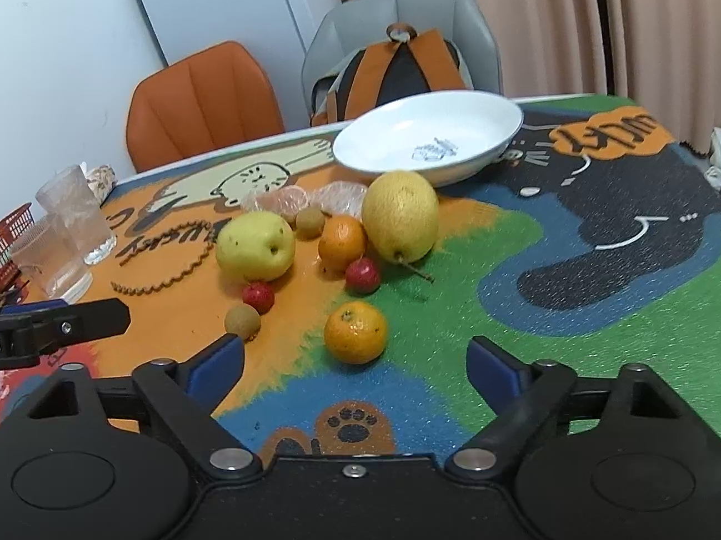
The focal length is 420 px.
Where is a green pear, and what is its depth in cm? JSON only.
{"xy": [255, 246], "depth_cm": 30.9}
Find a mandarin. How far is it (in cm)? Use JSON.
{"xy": [355, 332], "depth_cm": 23.7}
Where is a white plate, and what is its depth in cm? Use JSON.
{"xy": [476, 117], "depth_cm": 45.3}
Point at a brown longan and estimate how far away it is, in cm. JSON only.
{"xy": [242, 321], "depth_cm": 29.0}
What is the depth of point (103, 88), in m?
0.997
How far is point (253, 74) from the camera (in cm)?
108.5
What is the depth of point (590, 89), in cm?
137.2
